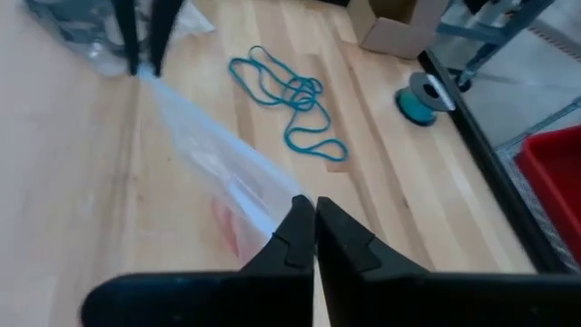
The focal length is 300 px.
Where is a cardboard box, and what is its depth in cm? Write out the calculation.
Pixel: (394, 23)
Edge pixels: (354, 29), (435, 29)
Span in the image = 435 - 354 = 81 px
Real span: about 11.7 cm
Depth = focal length * real span / span in the image = 300 * 11.7 / 81 = 43.3 cm
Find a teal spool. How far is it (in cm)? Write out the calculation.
Pixel: (416, 112)
Edge pixels: (396, 92), (430, 125)
Span in the image = sqrt((430 - 396)^2 + (125 - 92)^2) = 47 px
Real span: about 6.5 cm
Depth = focal length * real span / span in the image = 300 * 6.5 / 47 = 41.5 cm
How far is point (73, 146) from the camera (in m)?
0.23
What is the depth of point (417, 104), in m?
0.38
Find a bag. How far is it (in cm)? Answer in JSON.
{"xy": [79, 21], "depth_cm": 28.8}
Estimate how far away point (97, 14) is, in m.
0.30
